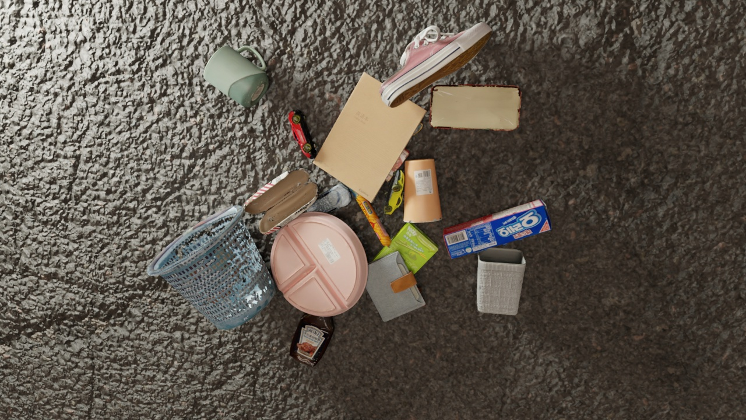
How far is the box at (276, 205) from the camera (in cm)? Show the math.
Opposite edges: (247, 213), (307, 171)
Real size ≈ 15.3 cm
Apparent size = √((307 - 247)² + (213 - 171)²) = 73 px
Focal length ≈ 530 px
Depth = focal length · real size / apparent size = 530 · 15.3 / 73 = 111.1 cm
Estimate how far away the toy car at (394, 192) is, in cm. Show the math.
Opposite edges: (402, 170), (390, 214)
Real size ≈ 9.3 cm
Apparent size = √((402 - 390)² + (214 - 170)²) = 46 px
Depth = focal length · real size / apparent size = 530 · 9.3 / 46 = 107.2 cm
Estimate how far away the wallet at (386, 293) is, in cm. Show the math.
Opposite edges: (378, 259), (405, 313)
Real size ≈ 12.7 cm
Apparent size = √((405 - 378)² + (313 - 259)²) = 60 px
Depth = focal length · real size / apparent size = 530 · 12.7 / 60 = 112.2 cm
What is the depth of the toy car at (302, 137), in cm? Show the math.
Opposite edges: (293, 110), (310, 158)
Real size ≈ 10.5 cm
Apparent size = √((310 - 293)² + (158 - 110)²) = 51 px
Depth = focal length · real size / apparent size = 530 · 10.5 / 51 = 109.1 cm
